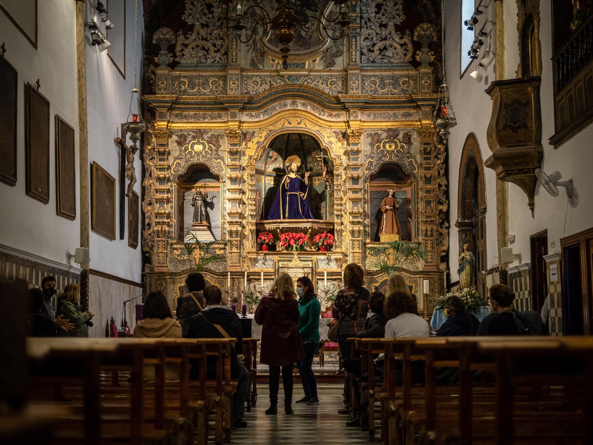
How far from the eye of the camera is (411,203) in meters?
18.9

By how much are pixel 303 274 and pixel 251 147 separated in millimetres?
3251

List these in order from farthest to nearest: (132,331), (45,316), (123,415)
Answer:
1. (132,331)
2. (45,316)
3. (123,415)

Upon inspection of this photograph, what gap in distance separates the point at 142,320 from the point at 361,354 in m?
2.58

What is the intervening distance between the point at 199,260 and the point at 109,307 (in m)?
3.47

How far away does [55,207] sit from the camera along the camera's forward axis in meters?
11.5

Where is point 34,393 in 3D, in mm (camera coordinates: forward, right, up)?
(5757, -1897, -1238)

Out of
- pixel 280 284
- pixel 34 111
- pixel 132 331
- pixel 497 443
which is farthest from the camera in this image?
pixel 132 331

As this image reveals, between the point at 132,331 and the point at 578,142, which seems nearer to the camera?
the point at 578,142

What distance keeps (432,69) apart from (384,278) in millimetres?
5020

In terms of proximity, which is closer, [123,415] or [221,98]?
[123,415]

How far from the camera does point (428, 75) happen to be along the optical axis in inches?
736

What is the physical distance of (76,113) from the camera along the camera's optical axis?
1284 centimetres

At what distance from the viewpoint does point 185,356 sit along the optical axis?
4981mm

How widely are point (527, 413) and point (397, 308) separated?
305 cm

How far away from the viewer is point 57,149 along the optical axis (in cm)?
1166

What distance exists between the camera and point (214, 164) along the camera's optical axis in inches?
734

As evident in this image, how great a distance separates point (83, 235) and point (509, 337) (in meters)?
10.6

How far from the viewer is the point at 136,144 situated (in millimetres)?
17844

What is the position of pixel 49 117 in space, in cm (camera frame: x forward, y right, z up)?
(1135, -353, 150)

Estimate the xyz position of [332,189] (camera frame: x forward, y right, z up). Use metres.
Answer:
(19.07, 0.87, 0.78)

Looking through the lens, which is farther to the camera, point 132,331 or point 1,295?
point 132,331

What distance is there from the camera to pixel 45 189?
10993 mm
